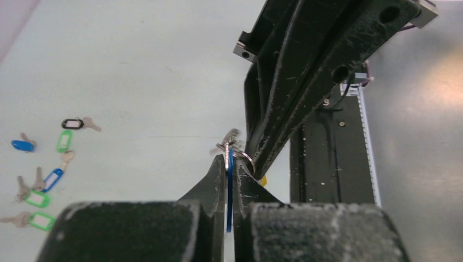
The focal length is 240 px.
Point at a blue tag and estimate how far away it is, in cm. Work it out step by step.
Position in the image: (23, 146)
Endpoints: (11, 144), (33, 147)
Span in pixels = sqrt((33 - 11)**2 + (147 - 144)**2) = 22 px
Actual span ~ 4.3 cm
Depth = focal length * actual span / span in pixels = 240 * 4.3 / 22 = 46.9 cm
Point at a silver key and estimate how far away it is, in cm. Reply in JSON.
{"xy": [19, 220], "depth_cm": 41.5}
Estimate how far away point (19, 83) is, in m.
0.548
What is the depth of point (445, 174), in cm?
41.8
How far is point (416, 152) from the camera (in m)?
0.437
